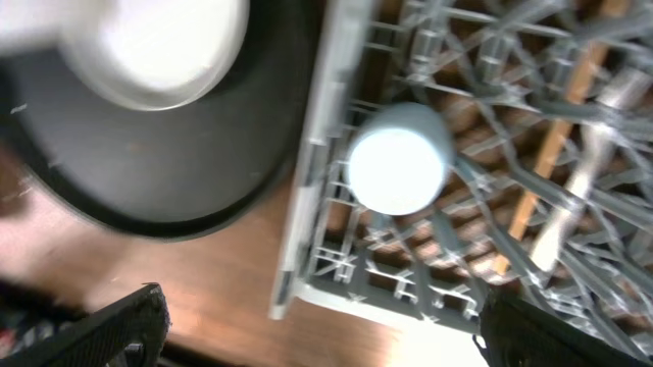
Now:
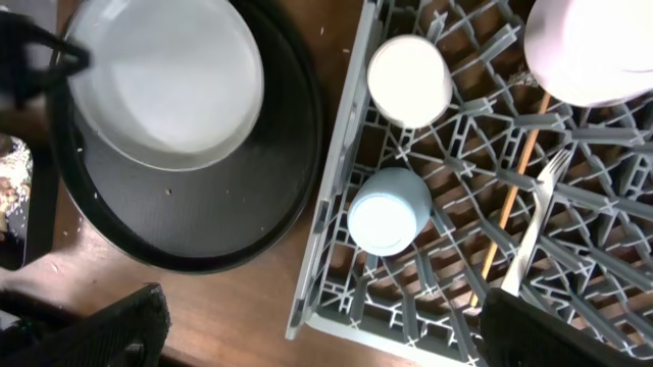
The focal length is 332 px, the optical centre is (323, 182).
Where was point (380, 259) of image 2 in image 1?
[384, 219]
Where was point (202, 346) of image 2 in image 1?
[181, 320]
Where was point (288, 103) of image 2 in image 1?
[266, 22]
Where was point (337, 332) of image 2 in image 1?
[333, 305]
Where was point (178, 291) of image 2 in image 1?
[148, 260]
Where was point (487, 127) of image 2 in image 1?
[530, 49]
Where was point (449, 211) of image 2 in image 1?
[476, 160]
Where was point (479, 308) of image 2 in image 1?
[504, 276]
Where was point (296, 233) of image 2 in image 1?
[283, 191]
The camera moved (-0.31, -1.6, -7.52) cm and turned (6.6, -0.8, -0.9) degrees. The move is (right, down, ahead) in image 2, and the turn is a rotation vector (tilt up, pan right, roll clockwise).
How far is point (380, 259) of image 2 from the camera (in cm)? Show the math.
Same point in image 1: (384, 219)
Lens distortion: small
Without the rotation = (384, 219) rotated by (-6.6, 0.8, 0.9) degrees = (389, 260)
Parallax in x = 389 - 380 = 9 px, too small to triangulate
Estimated depth ≈ 37.6 cm
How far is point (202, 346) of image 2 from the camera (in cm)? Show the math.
Same point in image 1: (181, 320)
Lens distortion: small
Without the rotation = (181, 320) rotated by (-6.6, 0.8, 0.9) degrees = (176, 364)
Parallax in x = 176 - 202 = -26 px
Pixels from centre = 176 - 323 = -147 px
Depth = (focal length * move right - pixels from centre * move ahead) / parallax = (332 * (-0.31) - (-147) * (-7.52)) / (-26) = (-102.92 - 1105.44) / (-26) = -1208.36 / (-26) = 46.5 cm
